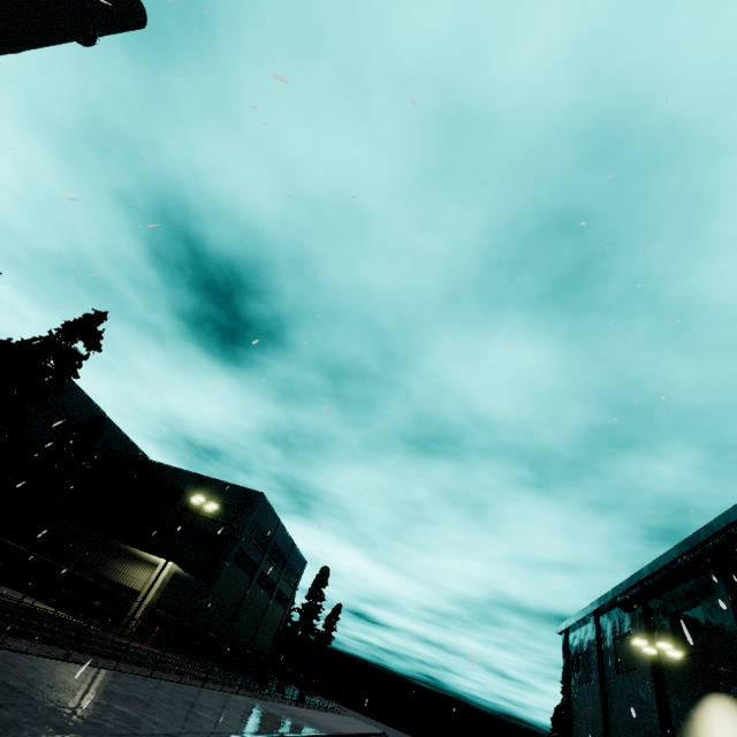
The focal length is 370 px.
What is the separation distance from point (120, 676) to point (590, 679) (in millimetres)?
43480

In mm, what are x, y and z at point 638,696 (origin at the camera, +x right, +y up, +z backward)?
(20336, -24671, -27750)

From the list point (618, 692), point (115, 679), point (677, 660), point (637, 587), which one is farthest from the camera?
point (618, 692)

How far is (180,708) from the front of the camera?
1160 centimetres

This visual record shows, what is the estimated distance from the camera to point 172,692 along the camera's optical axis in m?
13.7

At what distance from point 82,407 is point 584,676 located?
57740 mm

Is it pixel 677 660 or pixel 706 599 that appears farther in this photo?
pixel 677 660

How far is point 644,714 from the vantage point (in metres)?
26.7

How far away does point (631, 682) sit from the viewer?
2897cm

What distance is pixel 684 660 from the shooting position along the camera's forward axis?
23.5 meters

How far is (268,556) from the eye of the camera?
4638 centimetres

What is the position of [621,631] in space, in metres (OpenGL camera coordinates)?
(21.82, -22.72, -31.81)

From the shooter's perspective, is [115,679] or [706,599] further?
[706,599]

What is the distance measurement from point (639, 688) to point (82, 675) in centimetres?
3678

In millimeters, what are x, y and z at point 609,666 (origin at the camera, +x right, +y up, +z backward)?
(21441, -26456, -32750)

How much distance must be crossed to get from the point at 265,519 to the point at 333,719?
19900 mm

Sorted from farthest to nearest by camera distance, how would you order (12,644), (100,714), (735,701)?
(735,701) > (12,644) > (100,714)

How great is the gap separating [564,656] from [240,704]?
40753 mm

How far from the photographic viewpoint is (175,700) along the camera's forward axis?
12523 mm

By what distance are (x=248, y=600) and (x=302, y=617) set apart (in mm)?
31703

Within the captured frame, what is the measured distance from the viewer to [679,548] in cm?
2427

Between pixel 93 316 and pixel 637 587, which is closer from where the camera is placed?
pixel 93 316

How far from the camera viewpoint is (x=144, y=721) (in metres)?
8.66
